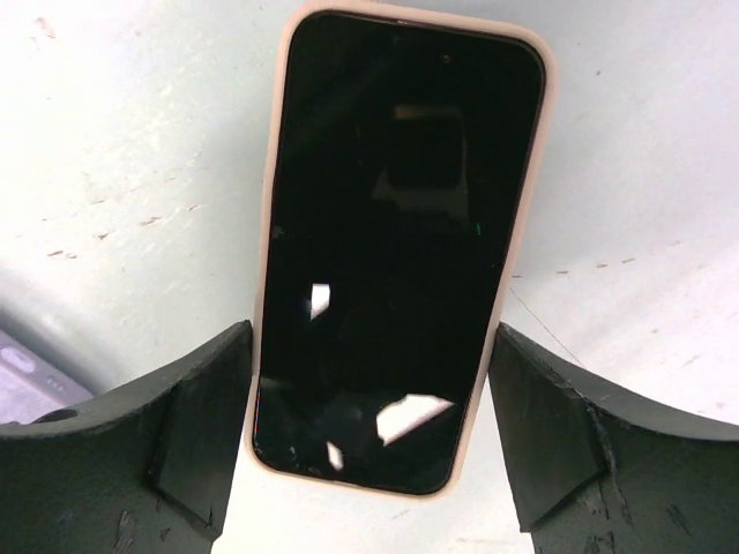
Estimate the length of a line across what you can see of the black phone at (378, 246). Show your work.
Physical span ≈ 7.5 cm
Opposite edges: (263, 228), (509, 268)
Apparent span = √((509 − 263)² + (268 − 228)²) = 249 px
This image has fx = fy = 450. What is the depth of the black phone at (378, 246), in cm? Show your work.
Distance from the camera = focal length × physical span ÷ apparent span = 450 × 7.5 ÷ 249 = 13.6 cm
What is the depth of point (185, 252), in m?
0.15
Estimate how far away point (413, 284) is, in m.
0.14
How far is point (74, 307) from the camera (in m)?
0.15
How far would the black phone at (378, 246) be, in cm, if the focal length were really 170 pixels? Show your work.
Distance from the camera = focal length × physical span ÷ apparent span = 170 × 7.5 ÷ 249 = 5.1 cm
